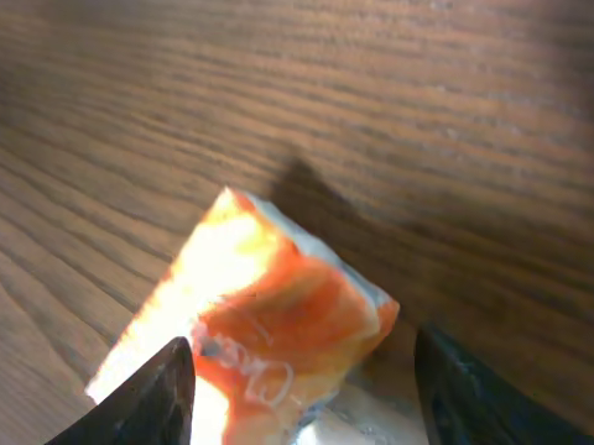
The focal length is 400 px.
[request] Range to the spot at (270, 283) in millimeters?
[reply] Approximately 95 millimeters
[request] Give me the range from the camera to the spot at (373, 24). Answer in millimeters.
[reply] Approximately 127 millimeters
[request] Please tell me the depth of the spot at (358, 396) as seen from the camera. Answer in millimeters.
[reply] Approximately 111 millimeters
